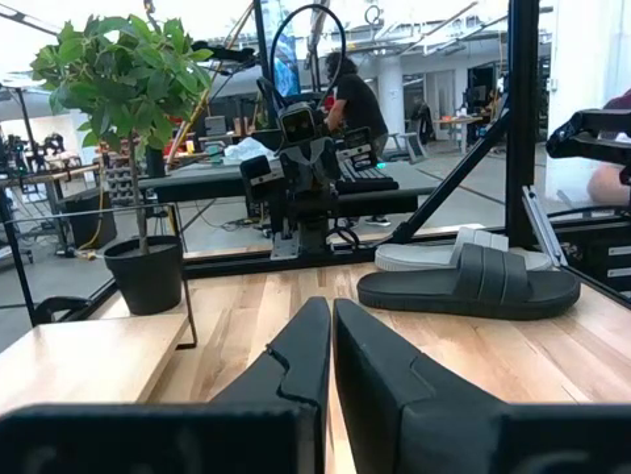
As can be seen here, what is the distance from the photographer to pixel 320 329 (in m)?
0.085

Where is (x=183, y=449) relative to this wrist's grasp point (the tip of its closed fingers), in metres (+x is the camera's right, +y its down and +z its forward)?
(-0.015, -0.002, -0.075)

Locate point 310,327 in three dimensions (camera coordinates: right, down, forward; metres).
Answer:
(-0.001, 0.018, 0.085)

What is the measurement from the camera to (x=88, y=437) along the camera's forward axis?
3.4 centimetres

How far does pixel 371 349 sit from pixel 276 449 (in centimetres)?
4.3

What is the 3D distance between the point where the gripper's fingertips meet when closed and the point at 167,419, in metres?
0.077

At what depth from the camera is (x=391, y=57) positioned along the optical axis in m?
3.654

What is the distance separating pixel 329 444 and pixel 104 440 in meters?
0.298

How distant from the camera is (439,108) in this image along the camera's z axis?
393.8 cm

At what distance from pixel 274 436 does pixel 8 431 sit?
2.2 cm

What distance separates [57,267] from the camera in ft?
8.931

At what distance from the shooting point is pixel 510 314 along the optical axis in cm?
46.2

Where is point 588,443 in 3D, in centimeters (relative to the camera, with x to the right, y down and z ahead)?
(2.3, 1.7, 3.7)

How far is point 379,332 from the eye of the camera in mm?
83

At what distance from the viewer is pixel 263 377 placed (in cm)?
6.5

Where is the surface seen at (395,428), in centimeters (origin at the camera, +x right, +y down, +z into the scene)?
(1.1, 2.7, 6.0)

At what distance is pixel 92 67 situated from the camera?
0.566 metres
